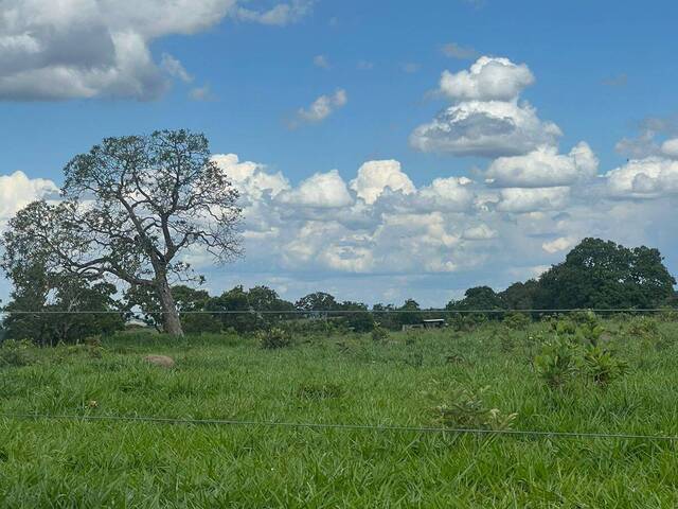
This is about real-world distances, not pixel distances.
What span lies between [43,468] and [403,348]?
10.4 m

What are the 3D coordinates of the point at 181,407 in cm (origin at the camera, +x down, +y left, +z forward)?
(156, 160, 884)

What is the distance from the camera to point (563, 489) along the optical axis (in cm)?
531

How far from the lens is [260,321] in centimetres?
1861

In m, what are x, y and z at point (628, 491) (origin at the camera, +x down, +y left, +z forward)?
(1.40, -1.72, 5.15)

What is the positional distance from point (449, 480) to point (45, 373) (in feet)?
22.2

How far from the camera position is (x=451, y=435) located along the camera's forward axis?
648 cm

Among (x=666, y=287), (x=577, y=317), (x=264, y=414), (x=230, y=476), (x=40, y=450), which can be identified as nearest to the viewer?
(x=230, y=476)

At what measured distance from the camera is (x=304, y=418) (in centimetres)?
793

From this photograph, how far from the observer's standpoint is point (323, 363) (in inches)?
543

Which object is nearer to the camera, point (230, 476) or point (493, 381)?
point (230, 476)

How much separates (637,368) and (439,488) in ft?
19.6

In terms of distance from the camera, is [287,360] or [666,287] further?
[666,287]

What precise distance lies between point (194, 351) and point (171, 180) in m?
12.1

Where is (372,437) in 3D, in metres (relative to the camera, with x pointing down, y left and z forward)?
(1.40, -0.26, 6.66)

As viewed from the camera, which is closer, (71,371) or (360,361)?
(71,371)

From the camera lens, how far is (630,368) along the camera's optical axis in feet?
33.1

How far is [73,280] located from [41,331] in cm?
504

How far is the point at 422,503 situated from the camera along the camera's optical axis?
502 centimetres

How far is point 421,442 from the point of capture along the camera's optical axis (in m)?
6.41

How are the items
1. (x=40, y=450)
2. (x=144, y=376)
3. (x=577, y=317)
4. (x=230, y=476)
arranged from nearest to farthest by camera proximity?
(x=230, y=476), (x=40, y=450), (x=144, y=376), (x=577, y=317)

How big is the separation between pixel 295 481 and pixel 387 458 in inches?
38.2

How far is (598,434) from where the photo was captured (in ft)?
19.8
